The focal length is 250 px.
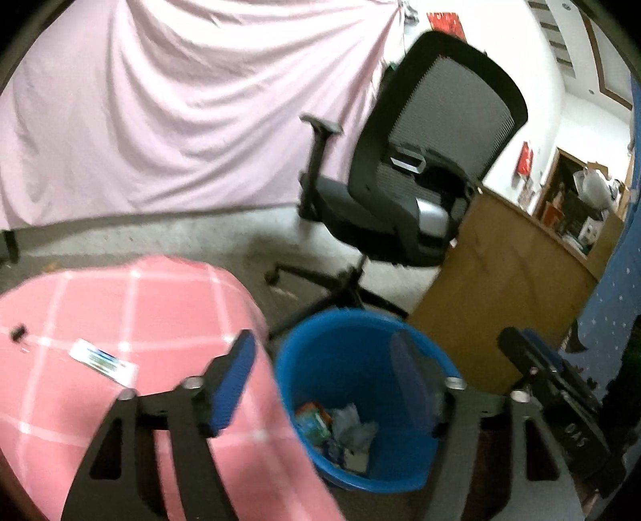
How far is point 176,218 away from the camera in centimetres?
89.9

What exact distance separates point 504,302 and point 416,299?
858mm

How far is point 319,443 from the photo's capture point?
372 millimetres

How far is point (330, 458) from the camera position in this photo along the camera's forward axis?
12.42 inches

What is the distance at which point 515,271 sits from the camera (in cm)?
43.7

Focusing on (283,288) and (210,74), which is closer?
(210,74)

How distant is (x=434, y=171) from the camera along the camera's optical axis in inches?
18.88

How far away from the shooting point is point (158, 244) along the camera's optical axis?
0.922 meters

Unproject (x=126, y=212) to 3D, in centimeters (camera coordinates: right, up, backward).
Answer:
(-78.5, 23.4, -73.8)

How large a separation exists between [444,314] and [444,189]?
1.084ft

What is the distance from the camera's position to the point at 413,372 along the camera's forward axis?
0.276 ft

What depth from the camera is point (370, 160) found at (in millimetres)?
467

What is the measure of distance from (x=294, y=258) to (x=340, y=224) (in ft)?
2.298

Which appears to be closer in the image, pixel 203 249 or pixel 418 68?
pixel 418 68

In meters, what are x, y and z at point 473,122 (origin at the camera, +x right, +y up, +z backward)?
(0.353, 0.345, -0.415)

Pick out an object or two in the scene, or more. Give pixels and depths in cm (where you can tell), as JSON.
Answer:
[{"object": "pink checked cushion", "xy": [132, 320], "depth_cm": 18.1}, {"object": "tiny dark clip", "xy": [16, 333]}]

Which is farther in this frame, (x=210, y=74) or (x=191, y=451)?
(x=210, y=74)

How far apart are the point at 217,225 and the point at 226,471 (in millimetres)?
1037
